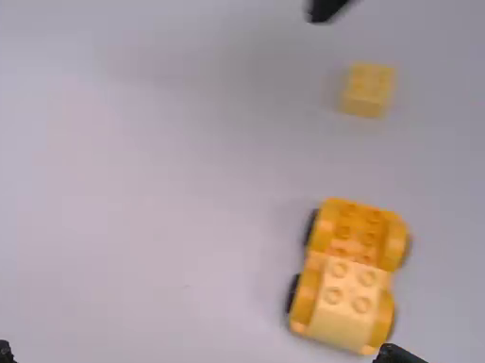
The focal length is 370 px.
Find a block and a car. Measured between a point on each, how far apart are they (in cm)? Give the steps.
Block: at (370, 82), depth ≈ 27.9 cm
Car: at (339, 304), depth ≈ 20.8 cm
Gap across the image ≈ 16.4 cm
Depth gap = 27.9 - 20.8 = 7.1 cm
Straight-line distance = √(gap across the image² + depth gap²) = √(16.4² + 7.1²) = 17.9 cm
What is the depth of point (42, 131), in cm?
33.5
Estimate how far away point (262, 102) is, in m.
0.311
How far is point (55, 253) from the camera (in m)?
0.290
